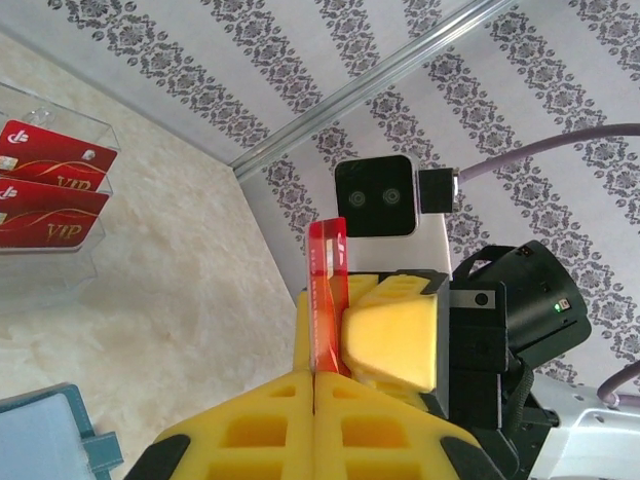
Along the viewing direction, how far away is the spot at pixel (418, 94)?
Answer: 32.4 inches
Which is the more faraway one, the spot at pixel (614, 339) or the spot at pixel (380, 275)?
Answer: the spot at pixel (614, 339)
Determine whether the spot at pixel (594, 34) is positioned farther from the camera than the spot at pixel (39, 272). Write 1 for yes and 0 for no.
Answer: 1
what is distance of the spot at pixel (598, 458) to the camera
Answer: 11.3 inches
Depth estimate for the spot at pixel (103, 194), please.
Answer: 11.7 inches
